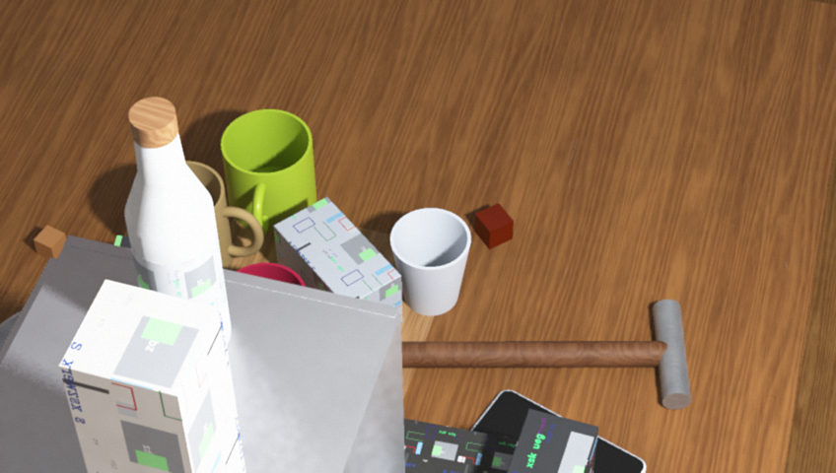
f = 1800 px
Input: Camera-to-spot at column 635, row 416 range? Roughly is fine.
Output: About 1.7 m.
Input: 2 m: is the bottle near column 172, row 215 farther than that from the camera? (yes/no)
Output: No.
Input: For the cube near column 494, row 226 and the spot at column 48, row 371, how much farther from the camera is the first? Roughly is fine.
Output: Roughly 0.5 m.
Input: Depth estimate for the cup near column 431, row 248, please. Roughly is fine.
Output: I'd say 1.8 m.
